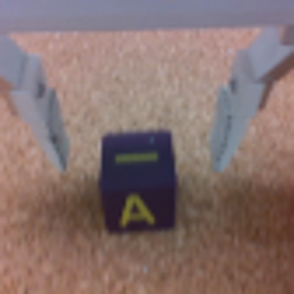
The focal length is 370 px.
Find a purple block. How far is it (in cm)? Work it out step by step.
Position in the image: (138, 180)
Endpoints: (140, 134), (140, 229)
Span in pixels = 229 - 134 = 95 px
Physical span ≈ 4.5 cm
Depth = focal length · physical span / span in pixels = 370 · 4.5 / 95 = 17.5 cm
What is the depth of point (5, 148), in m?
0.22
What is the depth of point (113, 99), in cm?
25.3
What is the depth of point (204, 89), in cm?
25.9
